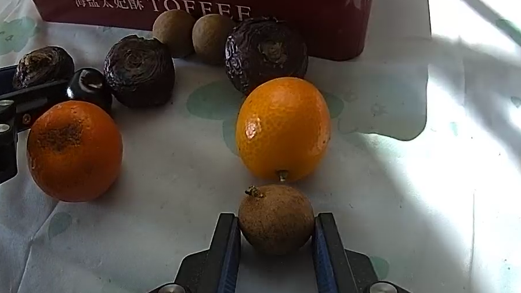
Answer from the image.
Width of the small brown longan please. approximately 25 millimetres
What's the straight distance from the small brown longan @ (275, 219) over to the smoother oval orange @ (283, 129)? approximately 30 millimetres
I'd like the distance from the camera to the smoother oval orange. approximately 119 millimetres
